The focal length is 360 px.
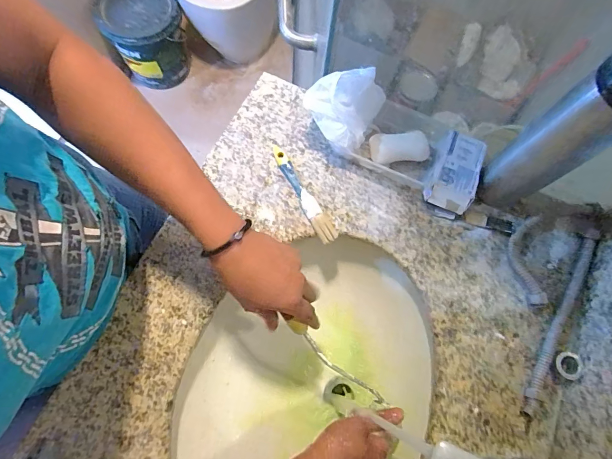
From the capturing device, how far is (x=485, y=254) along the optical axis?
0.527 meters

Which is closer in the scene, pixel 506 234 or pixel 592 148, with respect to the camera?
pixel 592 148

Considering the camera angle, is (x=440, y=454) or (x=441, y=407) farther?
(x=441, y=407)

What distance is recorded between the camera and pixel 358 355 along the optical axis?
1.963ft

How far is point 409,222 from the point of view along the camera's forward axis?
0.539m

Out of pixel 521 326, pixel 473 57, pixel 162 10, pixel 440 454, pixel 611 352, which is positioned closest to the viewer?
pixel 440 454

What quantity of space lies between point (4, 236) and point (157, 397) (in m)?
0.290

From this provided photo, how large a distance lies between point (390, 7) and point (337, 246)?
4.551ft

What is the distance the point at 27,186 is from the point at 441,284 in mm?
485

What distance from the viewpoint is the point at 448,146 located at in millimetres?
561

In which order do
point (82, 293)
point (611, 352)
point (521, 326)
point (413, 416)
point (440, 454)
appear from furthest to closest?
point (413, 416)
point (521, 326)
point (611, 352)
point (440, 454)
point (82, 293)

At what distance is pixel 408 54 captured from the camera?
1.623 meters

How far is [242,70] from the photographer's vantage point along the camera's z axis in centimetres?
166.6

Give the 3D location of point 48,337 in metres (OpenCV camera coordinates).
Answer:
(-0.203, 0.085, 0.280)

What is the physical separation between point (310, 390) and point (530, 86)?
1.583m

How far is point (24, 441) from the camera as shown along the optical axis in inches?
16.63

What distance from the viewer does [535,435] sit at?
45.6 centimetres

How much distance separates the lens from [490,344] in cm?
48.5

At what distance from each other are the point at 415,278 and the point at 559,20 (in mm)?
1395

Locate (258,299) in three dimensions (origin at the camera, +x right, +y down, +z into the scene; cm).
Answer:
(-5.0, 7.3, 37.3)

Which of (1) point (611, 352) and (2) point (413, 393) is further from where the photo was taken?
(2) point (413, 393)

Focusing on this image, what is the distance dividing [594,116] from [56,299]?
529mm

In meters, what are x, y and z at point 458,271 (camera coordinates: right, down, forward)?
(0.223, 0.061, 0.518)
